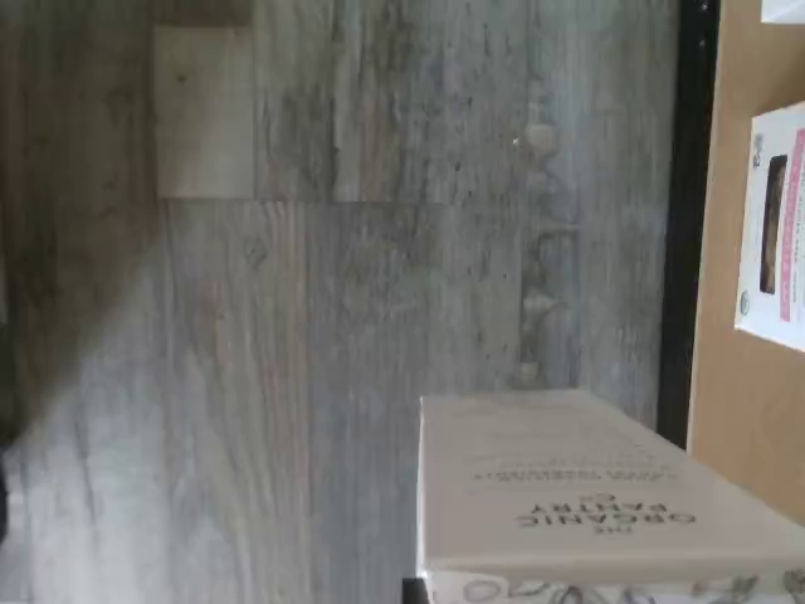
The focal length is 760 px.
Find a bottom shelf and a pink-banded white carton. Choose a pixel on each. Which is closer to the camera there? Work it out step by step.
Bottom shelf: at (730, 264), depth ~ 43.5 cm
Pink-banded white carton: at (774, 240), depth ~ 38.7 cm
Depths: 38.7 < 43.5
Answer: pink-banded white carton
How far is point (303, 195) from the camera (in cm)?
49.5
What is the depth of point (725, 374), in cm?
44.4
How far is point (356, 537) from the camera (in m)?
0.53
